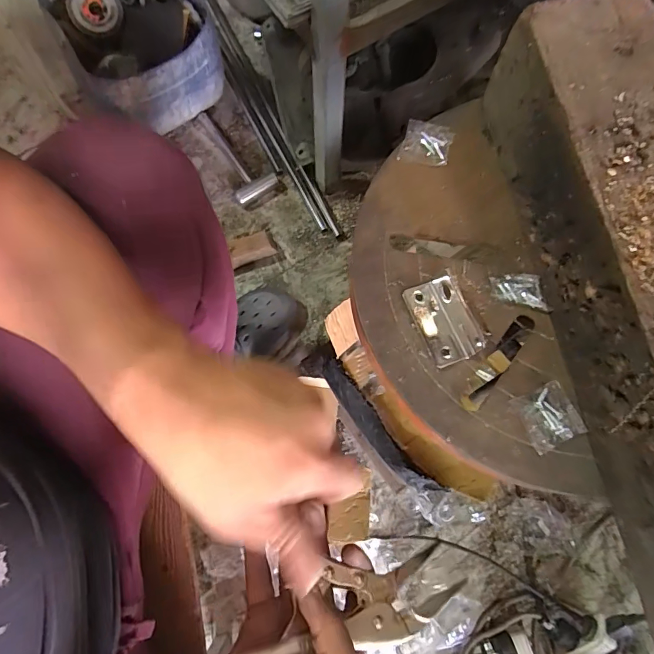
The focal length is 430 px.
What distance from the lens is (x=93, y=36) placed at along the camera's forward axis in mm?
874

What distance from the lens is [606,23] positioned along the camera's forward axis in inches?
10.76

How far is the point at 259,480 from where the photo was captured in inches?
8.84

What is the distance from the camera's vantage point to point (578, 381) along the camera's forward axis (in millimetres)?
282

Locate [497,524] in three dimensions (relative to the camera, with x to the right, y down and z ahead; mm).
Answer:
(297, 346, 757)

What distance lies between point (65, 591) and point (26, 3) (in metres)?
1.335

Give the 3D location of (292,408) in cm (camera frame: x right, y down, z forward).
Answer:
(-1.9, 4.5, 23.8)

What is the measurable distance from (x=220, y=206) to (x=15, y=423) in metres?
0.697

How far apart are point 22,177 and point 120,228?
0.260ft

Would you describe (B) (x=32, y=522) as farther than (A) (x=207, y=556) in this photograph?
No

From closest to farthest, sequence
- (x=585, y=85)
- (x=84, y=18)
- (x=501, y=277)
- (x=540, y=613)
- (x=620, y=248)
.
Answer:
(x=620, y=248), (x=585, y=85), (x=501, y=277), (x=540, y=613), (x=84, y=18)

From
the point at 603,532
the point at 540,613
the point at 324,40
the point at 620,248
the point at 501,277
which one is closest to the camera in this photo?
the point at 620,248

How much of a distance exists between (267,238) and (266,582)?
669 millimetres

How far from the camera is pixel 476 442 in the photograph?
280 mm

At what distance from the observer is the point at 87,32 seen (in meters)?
0.884

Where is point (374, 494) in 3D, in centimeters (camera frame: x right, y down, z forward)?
(8.4, 30.3, 77.4)

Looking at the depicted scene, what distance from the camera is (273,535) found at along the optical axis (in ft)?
0.834

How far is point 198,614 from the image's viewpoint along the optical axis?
0.496 meters

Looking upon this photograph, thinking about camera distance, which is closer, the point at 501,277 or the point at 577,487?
the point at 577,487

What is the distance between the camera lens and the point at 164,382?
0.229m

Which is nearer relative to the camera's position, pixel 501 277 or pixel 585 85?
pixel 585 85

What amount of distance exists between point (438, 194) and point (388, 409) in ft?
1.414

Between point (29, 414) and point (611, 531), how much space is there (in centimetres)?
88.7
